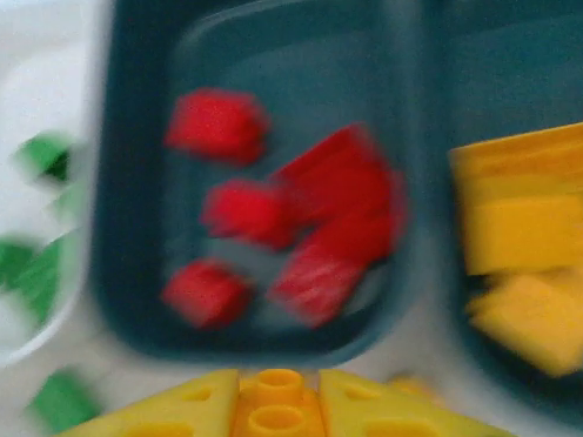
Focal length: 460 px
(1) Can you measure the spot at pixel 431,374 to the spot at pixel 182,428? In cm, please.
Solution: 19.2 cm.
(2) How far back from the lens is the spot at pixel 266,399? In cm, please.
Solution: 7.9 cm.
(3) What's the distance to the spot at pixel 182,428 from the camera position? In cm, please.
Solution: 6.9 cm.
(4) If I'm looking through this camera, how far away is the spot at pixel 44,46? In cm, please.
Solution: 34.3 cm.
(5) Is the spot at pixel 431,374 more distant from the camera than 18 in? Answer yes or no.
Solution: No.
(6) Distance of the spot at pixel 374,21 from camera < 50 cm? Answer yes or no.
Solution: Yes.
